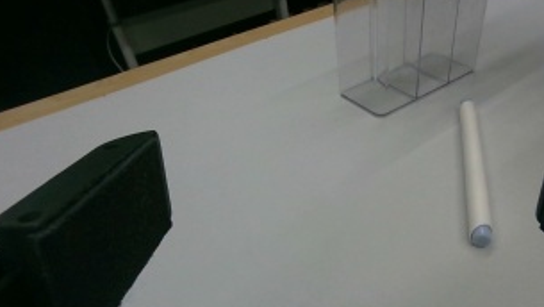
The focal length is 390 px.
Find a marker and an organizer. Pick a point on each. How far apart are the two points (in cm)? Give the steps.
Marker: at (478, 200), depth ≈ 22.6 cm
Organizer: at (409, 2), depth ≈ 29.1 cm
Difference in the image plane ≈ 14.5 cm
Depth difference = 29.1 − 22.6 = 6.5 cm
Straight-line distance = √(difference in the image plane² + depth difference²) = √(14.5² + 6.5²) = 15.9 cm
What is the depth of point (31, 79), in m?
1.646
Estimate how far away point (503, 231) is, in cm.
22.0
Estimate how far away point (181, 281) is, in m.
0.215
